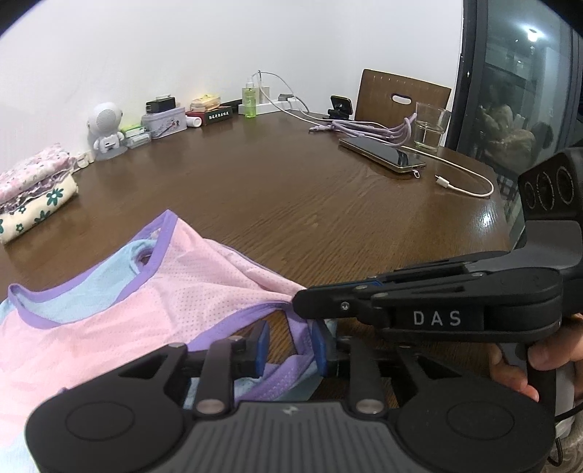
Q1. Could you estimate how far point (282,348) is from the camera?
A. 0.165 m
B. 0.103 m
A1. A

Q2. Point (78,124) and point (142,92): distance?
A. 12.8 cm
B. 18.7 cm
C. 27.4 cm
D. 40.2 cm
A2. B

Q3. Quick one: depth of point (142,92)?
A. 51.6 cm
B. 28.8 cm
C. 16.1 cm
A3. A

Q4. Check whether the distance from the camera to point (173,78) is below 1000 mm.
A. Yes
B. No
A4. A

